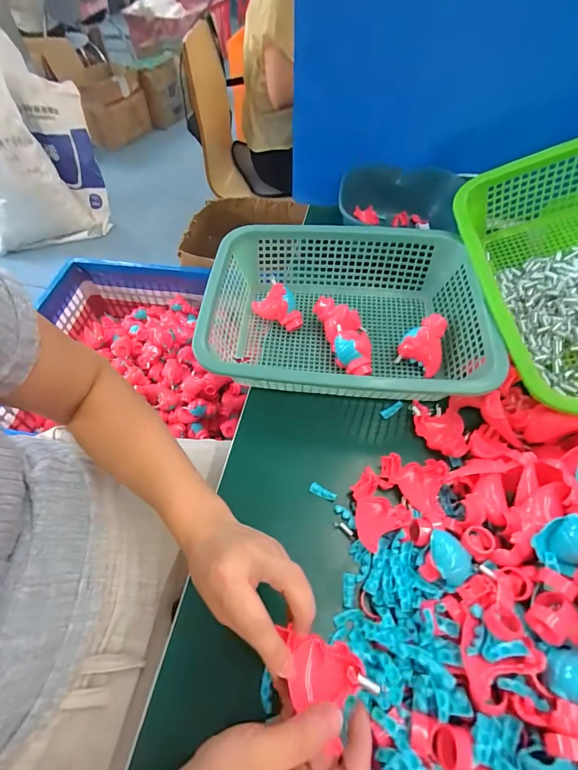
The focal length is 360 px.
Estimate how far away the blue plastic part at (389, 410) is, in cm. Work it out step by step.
Edges: (380, 417), (403, 403)
Physical span ≈ 3.4 cm
Span in pixels = √((403 − 380)² + (417 − 403)²) = 27 px
Distance = focal length × physical span ÷ span in pixels = 360 × 3.4 ÷ 27 = 45.3 cm
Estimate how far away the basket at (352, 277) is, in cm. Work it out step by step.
Edges: (193, 339), (507, 353)
Physical span ≈ 42.7 cm
Span in pixels = √((507 − 193)² + (353 − 339)²) = 314 px
Distance = focal length × physical span ÷ span in pixels = 360 × 42.7 ÷ 314 = 49.0 cm
